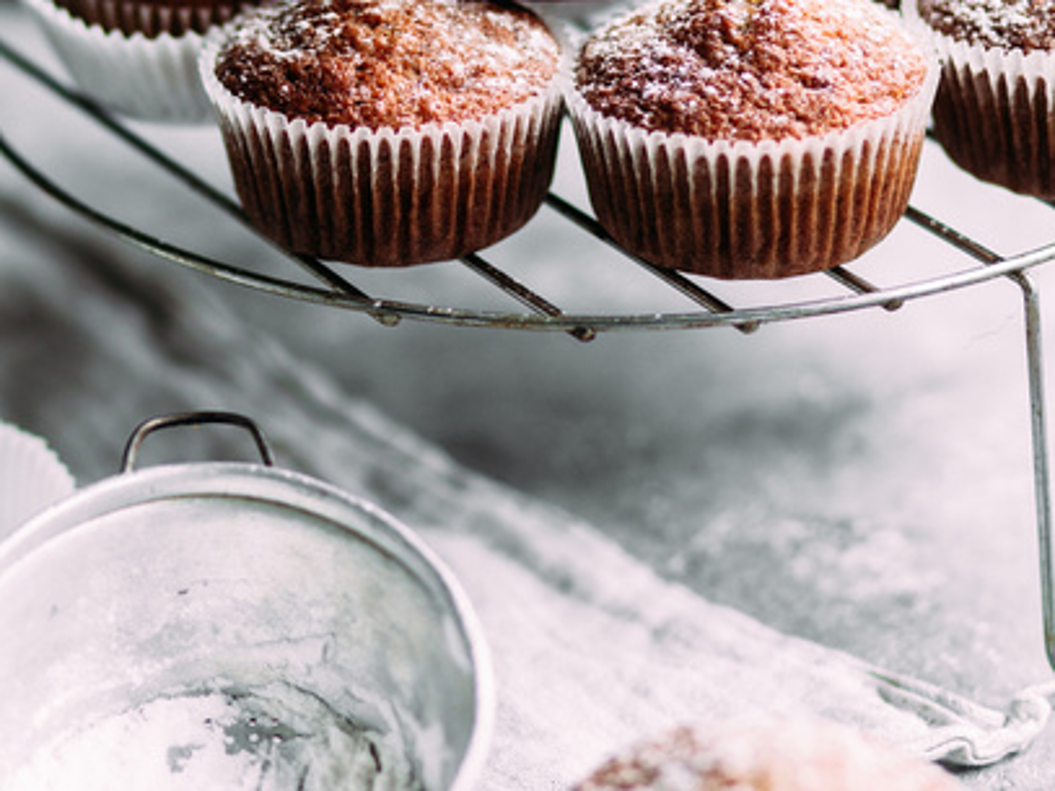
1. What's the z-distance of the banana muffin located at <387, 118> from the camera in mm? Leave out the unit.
512
